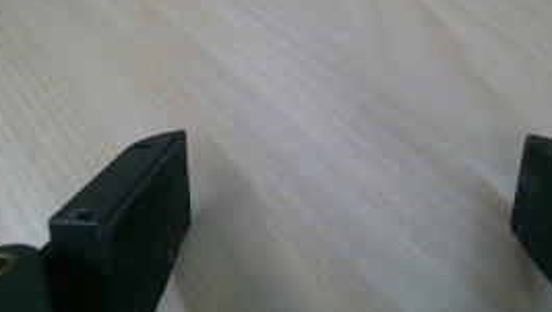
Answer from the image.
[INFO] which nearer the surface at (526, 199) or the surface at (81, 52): surface at (526, 199)
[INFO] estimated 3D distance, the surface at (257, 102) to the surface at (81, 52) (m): 0.054
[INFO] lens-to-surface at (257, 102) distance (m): 0.121
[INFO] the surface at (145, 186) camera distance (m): 0.072
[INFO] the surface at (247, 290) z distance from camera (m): 0.101
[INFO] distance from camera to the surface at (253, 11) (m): 0.135
